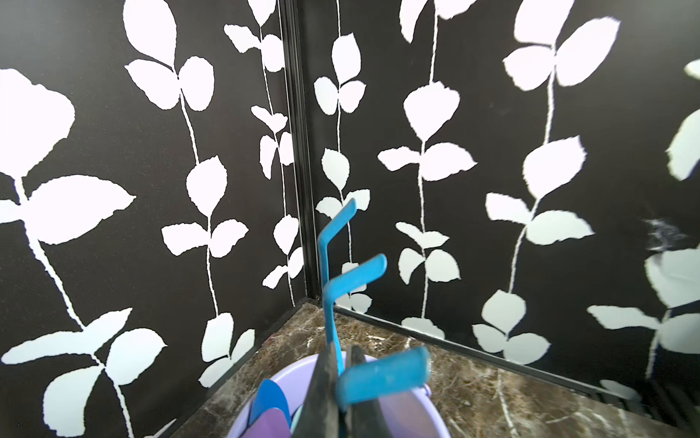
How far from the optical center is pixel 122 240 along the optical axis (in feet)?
1.169

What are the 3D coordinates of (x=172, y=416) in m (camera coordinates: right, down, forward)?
(-0.321, 0.335, 0.449)

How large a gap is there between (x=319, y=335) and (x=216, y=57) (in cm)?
58.8

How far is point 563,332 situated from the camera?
0.520m

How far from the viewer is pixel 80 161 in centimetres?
30.8

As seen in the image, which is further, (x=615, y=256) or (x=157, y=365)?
(x=615, y=256)

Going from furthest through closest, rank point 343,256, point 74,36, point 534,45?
1. point 343,256
2. point 534,45
3. point 74,36

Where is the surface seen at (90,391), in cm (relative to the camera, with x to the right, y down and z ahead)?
(-36.3, 22.6, 34.2)

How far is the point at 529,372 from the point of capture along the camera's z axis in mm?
552

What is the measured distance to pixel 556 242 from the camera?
483 mm

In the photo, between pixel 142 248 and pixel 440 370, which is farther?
pixel 440 370

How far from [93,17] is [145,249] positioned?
295mm

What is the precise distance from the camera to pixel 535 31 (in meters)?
0.409

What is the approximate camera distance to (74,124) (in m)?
0.299

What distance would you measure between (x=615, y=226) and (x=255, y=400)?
23.50 inches

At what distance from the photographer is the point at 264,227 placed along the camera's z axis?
0.603 m

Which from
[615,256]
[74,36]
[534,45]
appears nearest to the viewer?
[74,36]

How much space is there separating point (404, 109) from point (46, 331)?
64.5 centimetres

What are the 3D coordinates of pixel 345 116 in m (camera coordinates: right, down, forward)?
(-0.013, -0.231, 0.603)

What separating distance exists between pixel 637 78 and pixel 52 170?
793 millimetres

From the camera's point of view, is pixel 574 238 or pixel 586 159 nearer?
pixel 586 159

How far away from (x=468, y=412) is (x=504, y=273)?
0.256 meters

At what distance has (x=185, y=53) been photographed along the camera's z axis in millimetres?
404
